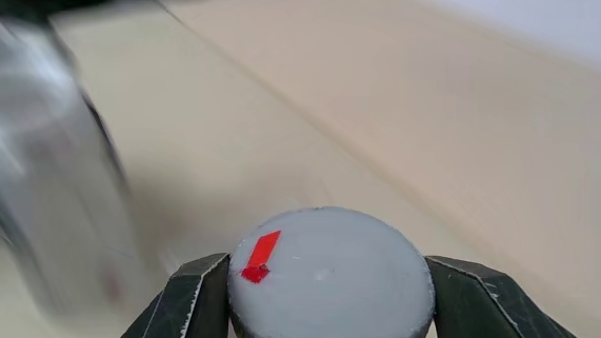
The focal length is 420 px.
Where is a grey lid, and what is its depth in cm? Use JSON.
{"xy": [335, 316], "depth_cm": 8.4}
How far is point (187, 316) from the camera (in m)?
0.067
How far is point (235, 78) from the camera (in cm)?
47.4
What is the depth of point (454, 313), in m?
0.085
